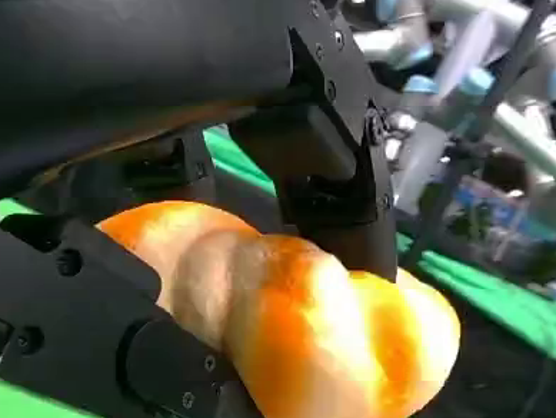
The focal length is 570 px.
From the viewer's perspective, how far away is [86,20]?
0.208 feet

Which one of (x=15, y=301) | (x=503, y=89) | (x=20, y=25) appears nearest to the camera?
(x=20, y=25)

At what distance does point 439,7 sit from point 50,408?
1.692m

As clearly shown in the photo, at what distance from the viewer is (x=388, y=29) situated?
1.666 metres

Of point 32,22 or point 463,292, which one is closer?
point 32,22

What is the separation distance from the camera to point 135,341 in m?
0.092

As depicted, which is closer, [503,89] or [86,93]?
[86,93]

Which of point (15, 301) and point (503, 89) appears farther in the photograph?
point (503, 89)

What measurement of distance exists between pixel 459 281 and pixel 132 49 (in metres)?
0.774

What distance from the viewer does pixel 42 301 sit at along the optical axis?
82mm

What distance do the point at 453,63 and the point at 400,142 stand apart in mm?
328

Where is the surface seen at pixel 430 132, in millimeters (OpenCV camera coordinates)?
(409, -204, 1503)

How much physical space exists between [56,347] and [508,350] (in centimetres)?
76.5

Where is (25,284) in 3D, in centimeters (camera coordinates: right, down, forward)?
(-3.6, 1.1, 8.1)

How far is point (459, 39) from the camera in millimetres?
1688

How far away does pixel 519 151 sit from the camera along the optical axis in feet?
4.571

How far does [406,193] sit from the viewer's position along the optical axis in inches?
66.34

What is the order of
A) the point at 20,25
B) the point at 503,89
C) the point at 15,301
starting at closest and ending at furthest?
the point at 20,25 → the point at 15,301 → the point at 503,89

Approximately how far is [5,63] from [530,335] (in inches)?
31.33

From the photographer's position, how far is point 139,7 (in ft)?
0.224

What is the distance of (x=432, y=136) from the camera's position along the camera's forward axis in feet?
4.982

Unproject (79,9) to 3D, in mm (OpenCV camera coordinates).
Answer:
(-21, -22, 63)

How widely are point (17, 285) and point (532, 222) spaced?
1627 millimetres
